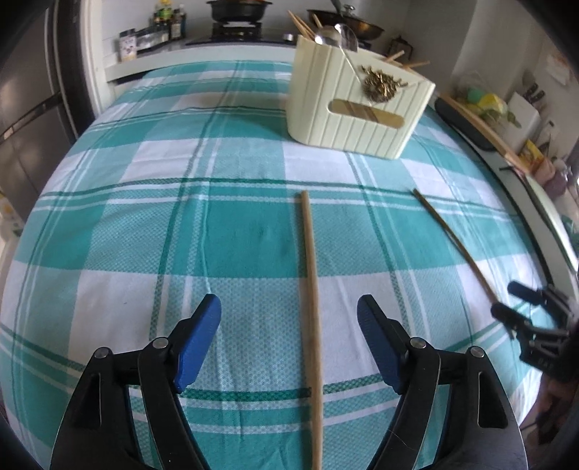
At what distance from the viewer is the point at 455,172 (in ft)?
0.992

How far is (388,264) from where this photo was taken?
6.79 inches

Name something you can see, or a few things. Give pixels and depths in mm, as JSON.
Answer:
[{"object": "checked desk", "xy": [145, 217], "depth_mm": 163}, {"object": "pale chopstick", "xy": [313, 325], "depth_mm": 137}]

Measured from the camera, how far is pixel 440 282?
6.69 inches

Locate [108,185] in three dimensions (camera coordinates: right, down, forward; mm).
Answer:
(-190, -58, 176)

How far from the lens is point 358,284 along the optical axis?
15.9cm

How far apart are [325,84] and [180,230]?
0.640ft

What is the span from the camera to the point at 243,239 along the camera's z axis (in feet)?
0.547

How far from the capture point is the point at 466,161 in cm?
35.2

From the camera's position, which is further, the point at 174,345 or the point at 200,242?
the point at 200,242

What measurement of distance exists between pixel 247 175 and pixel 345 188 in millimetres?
98

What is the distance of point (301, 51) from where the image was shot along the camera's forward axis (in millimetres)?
193

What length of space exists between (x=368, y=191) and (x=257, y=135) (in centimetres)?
14.5

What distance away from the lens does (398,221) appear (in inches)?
8.04

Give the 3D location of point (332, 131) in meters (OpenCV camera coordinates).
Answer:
(0.052, -0.125, 0.234)

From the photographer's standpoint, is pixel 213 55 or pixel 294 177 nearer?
pixel 294 177

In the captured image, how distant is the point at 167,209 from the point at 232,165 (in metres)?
0.079

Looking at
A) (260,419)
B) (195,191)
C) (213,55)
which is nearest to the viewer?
(260,419)
